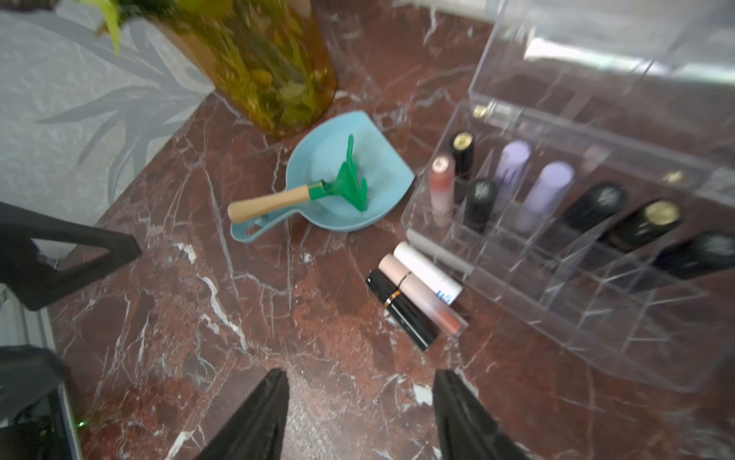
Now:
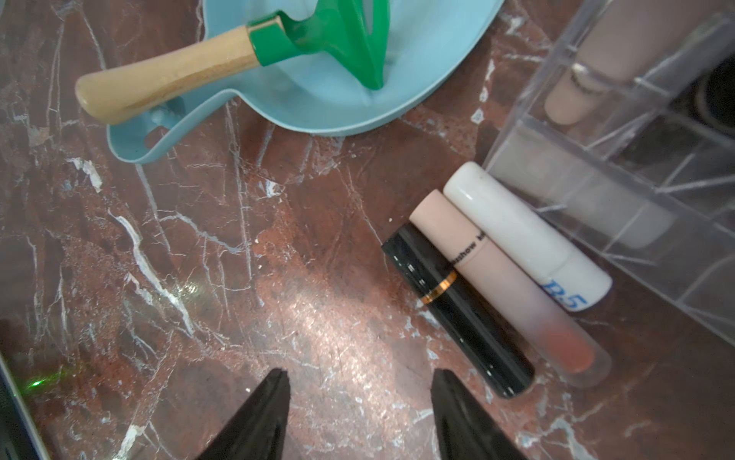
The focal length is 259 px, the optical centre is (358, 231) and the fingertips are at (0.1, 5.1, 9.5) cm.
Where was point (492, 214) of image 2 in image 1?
[412, 262]
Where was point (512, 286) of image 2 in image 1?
[423, 296]
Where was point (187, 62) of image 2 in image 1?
[278, 198]
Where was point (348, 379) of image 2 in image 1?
[347, 365]
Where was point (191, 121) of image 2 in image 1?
[275, 223]
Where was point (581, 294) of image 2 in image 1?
[449, 294]
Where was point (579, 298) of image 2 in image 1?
[449, 296]
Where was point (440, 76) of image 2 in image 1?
[391, 205]
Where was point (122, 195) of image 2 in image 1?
[209, 264]
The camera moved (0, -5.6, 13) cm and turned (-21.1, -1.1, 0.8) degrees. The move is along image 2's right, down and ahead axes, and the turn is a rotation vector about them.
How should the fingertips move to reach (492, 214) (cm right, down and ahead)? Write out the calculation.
In image 1: (412, 262)
Lens distortion: small
Corrected for the turn = (412, 262) rotated by (21.1, 1.1, -0.8) degrees = (418, 164)
Parallax in x = 418 - 492 = -74 px
Pixels from centre = 418 - 358 = 60 px
Depth = (focal length · move right - pixels from centre · move ahead) / parallax = (259 · 0 - 60 · 13) / (-74) = (0 - 780) / (-74) = -780 / (-74) = 10.5 cm
Right of the camera = (x - centre x) · depth / focal length = (492 - 358) · 10.5 / 259 = 5.4 cm
Down from the camera = (y - centre y) · depth / focal length = (214 - 231) · 10.5 / 259 = -0.7 cm
From the fingertips = (right, down, depth) - fingertips = (5.4, -0.7, 10.5) - (0.1, 5.1, 9.5) = (5.3, -5.8, 1.0) cm
Would the fingertips close on that exact spot? no
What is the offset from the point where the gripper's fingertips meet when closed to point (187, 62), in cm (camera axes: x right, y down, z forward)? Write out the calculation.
In image 1: (278, 198)
Lens distortion: small
Corrected for the turn = (278, 198) rotated by (21.1, 1.1, -0.8) degrees = (273, 93)
Parallax in x = 273 - 187 = 86 px
Pixels from centre = 273 - 358 = -85 px
Depth = (focal length · move right - pixels from centre · move ahead) / parallax = (259 · 0 - (-85) · 13) / 86 = (0 - (-1105)) / 86 = 1105 / 86 = 12.8 cm
Right of the camera ≈ -8.5 cm
Down from the camera ≈ -7.8 cm
From the fingertips = (right, down, depth) - fingertips = (-8.5, -7.8, 12.8) - (0.1, 5.1, 9.5) = (-8.6, -12.9, 3.3) cm
Would the fingertips close on that exact spot? no
